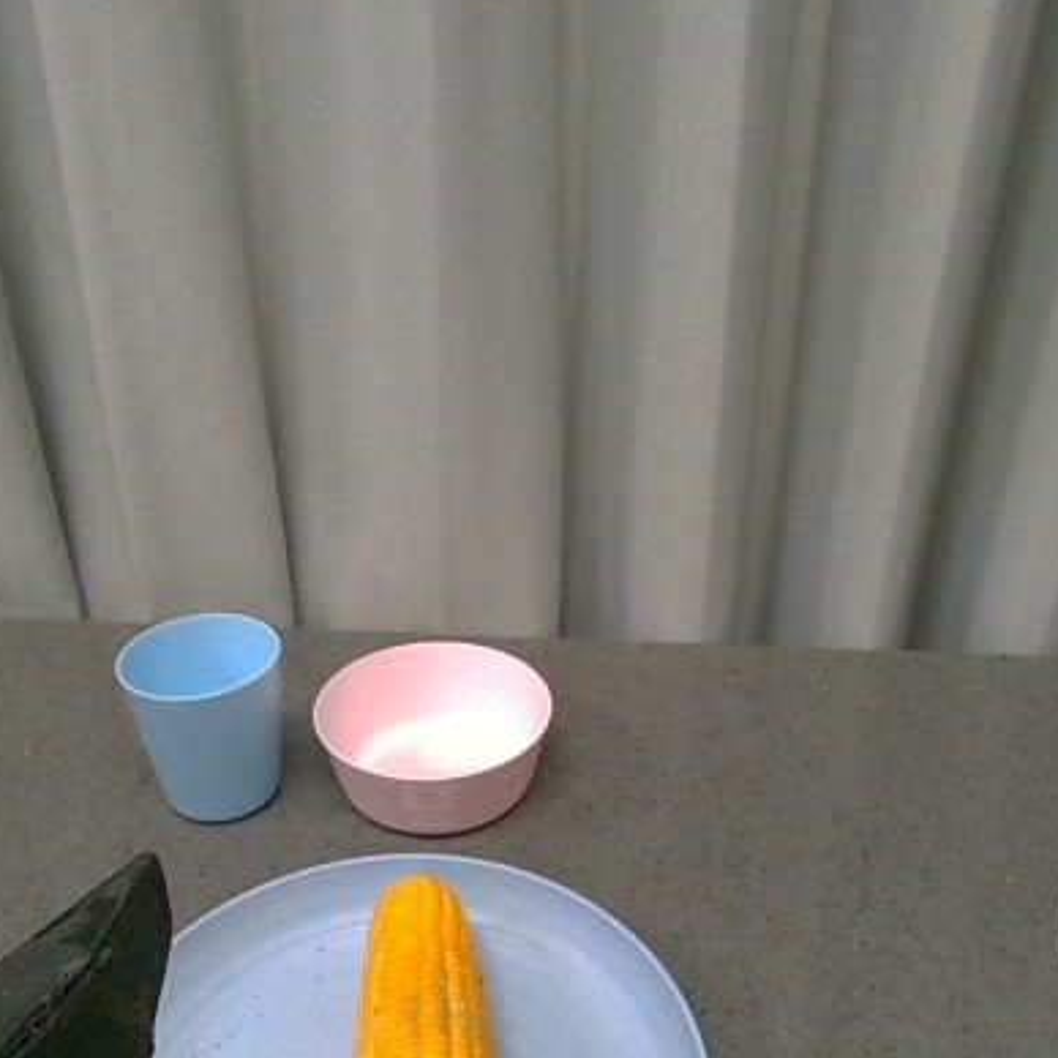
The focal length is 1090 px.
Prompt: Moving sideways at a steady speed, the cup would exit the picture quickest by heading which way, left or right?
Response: left

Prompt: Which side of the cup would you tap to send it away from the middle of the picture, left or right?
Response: right

